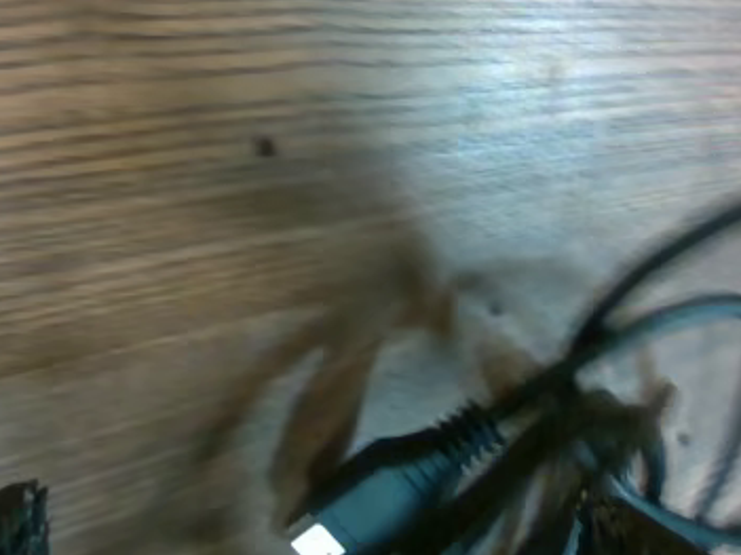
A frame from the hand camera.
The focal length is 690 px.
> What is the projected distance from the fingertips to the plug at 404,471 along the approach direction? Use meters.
0.040
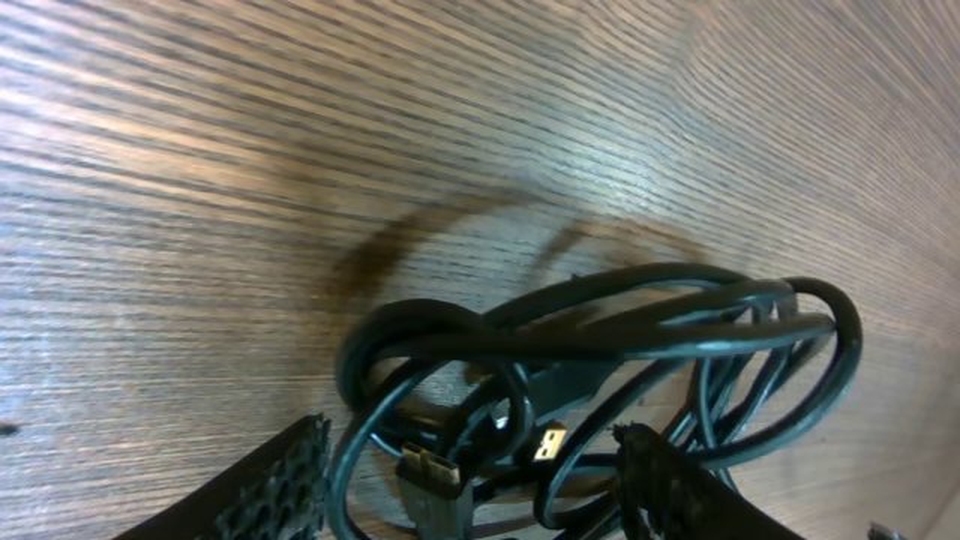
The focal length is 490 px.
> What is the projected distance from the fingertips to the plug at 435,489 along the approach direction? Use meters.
0.008
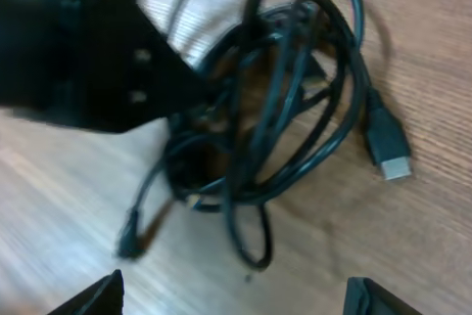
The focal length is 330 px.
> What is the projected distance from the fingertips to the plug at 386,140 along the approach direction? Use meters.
0.103
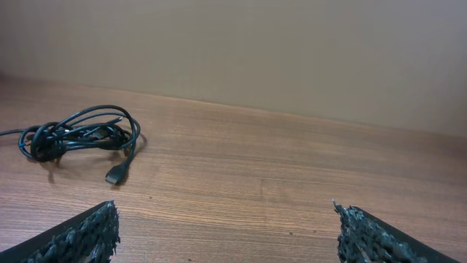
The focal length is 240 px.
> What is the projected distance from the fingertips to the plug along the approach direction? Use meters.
0.202
